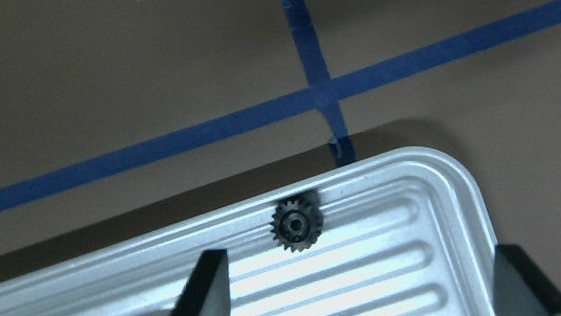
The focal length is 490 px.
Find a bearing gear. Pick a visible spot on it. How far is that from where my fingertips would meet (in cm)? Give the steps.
Where the fingertips would meet: at (358, 263), depth ~ 16.0 cm
Bearing gear: at (296, 218), depth ~ 20.5 cm
Ahead = object depth - fingertip depth = 20.5 - 16.0 = 4.5 cm
Right of the fingertips ~ -2.3 cm
Down from the fingertips ~ -0.3 cm
Distance = sqrt(ahead**2 + right**2 + down**2) = sqrt(4.5**2 + (-2.3)**2 + (-0.3)**2) = 5.1 cm
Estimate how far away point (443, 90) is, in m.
0.21
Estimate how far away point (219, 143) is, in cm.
21.4
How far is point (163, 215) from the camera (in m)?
0.22
